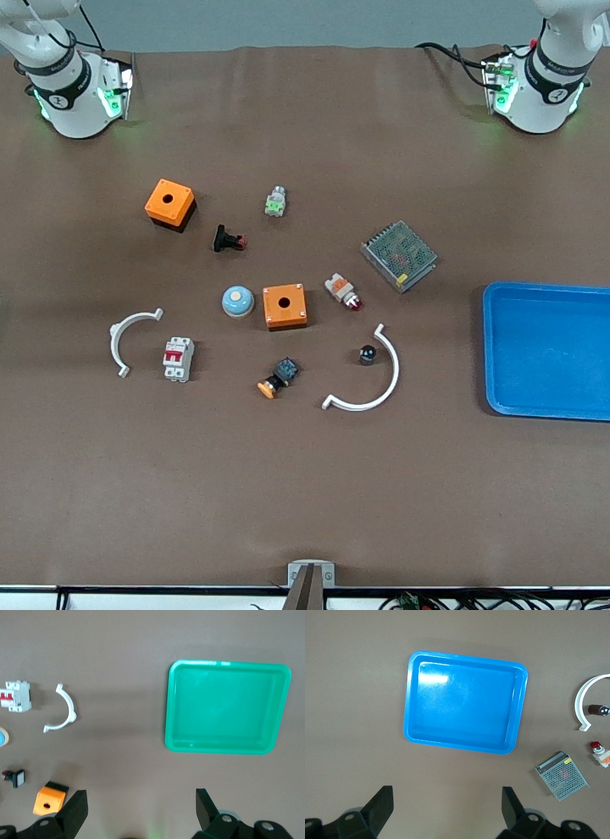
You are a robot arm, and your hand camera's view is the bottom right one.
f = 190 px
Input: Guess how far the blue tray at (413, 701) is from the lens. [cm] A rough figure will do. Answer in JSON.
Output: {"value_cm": 55}
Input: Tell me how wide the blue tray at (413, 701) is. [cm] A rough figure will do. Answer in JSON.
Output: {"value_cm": 33}
